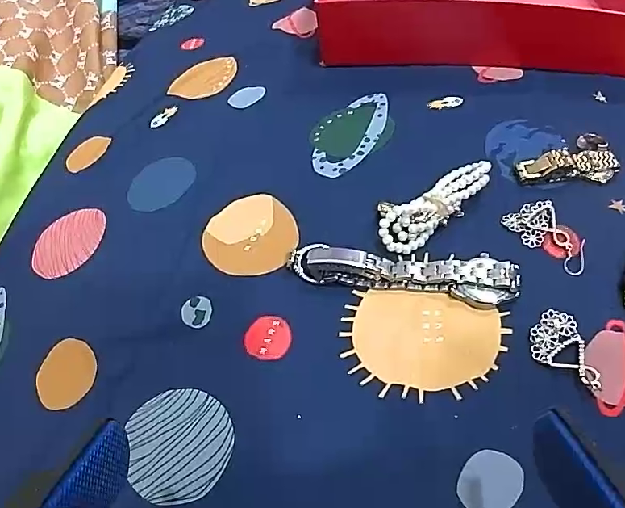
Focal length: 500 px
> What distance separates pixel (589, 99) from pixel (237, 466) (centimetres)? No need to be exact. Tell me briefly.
Roughly 29 centimeters in a straight line.
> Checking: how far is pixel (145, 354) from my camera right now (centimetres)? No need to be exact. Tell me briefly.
20 centimeters from the camera.
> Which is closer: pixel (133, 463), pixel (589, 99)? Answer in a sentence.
That would be pixel (133, 463).
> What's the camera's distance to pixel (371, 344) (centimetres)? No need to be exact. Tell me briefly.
Maybe 19 centimeters.
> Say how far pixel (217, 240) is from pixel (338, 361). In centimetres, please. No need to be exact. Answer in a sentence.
My estimate is 9 centimeters.
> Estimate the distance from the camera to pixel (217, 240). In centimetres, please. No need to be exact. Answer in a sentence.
That's 24 centimeters.
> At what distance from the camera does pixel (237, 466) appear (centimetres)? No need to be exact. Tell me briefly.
About 17 centimeters from the camera.
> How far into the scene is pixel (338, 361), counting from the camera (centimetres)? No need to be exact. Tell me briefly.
Roughly 19 centimeters from the viewpoint.
